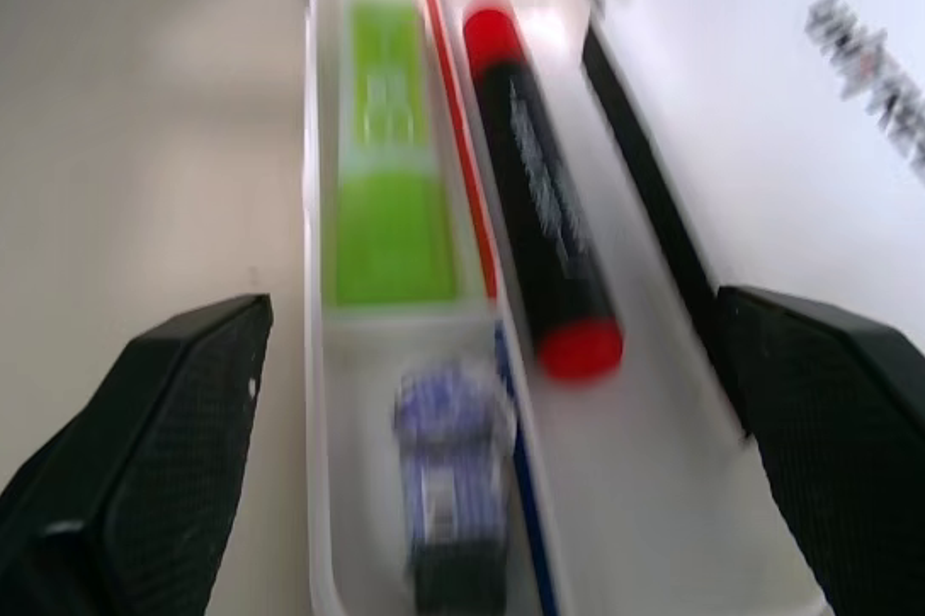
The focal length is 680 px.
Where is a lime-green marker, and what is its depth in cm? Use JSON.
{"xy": [393, 240], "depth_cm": 15.0}
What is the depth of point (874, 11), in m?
0.130
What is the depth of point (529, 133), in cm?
16.7
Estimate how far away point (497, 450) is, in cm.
12.6
